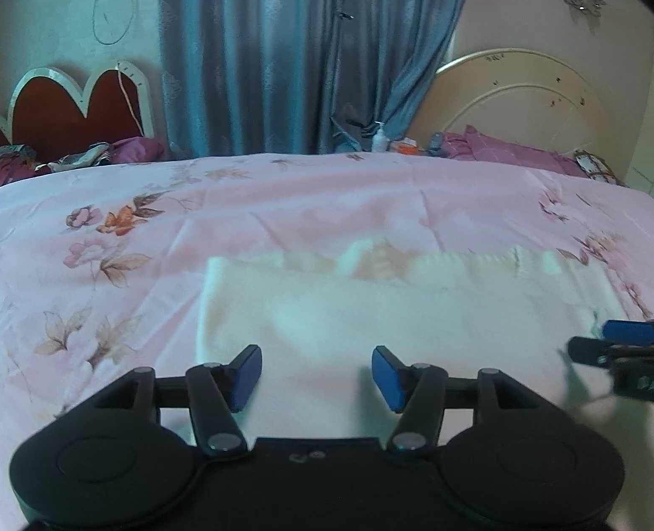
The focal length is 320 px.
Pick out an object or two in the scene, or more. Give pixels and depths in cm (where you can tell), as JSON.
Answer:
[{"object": "pump bottle", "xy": [379, 137], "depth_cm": 131.0}, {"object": "cream round headboard", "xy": [524, 102], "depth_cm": 131.0}, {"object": "red heart-shaped headboard", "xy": [73, 106]}, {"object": "pink flowered bedspread", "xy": [284, 203], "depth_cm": 31.3}, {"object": "cream-white small garment", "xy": [368, 312], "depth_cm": 20.9}]

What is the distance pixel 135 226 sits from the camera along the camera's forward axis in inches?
10.57

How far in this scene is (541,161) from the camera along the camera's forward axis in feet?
4.516

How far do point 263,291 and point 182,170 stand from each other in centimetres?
26.0

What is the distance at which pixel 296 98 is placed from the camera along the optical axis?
4.123 feet

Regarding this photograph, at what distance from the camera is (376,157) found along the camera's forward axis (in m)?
0.428

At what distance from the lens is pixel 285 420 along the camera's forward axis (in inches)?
5.92

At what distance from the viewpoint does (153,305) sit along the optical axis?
206mm

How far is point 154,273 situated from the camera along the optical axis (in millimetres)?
230

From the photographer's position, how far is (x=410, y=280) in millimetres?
242

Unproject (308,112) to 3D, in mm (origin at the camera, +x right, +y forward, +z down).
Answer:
(-79, 1296, -690)

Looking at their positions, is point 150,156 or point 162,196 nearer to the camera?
point 162,196

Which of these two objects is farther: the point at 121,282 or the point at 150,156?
the point at 150,156

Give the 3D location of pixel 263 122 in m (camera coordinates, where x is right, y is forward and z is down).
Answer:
(-0.295, 1.347, -0.676)

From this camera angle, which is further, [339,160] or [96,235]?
[339,160]

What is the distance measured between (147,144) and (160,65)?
39.9 cm

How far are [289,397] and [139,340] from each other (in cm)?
11.3

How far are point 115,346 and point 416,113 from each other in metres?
1.535
